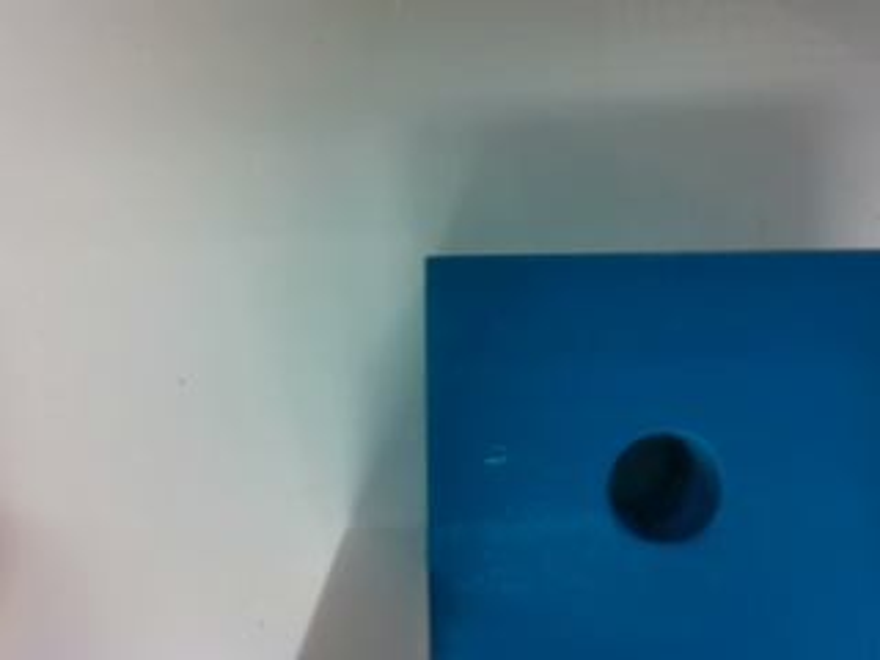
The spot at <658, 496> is 1.5 centimetres above the table.
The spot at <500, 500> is 3.1 centimetres above the table.
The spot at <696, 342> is 3.0 centimetres above the table.
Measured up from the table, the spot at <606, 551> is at 3.1 centimetres.
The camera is 15.2 centimetres above the table.
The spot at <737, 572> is 3.1 centimetres above the table.
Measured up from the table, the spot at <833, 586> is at 3.1 centimetres.
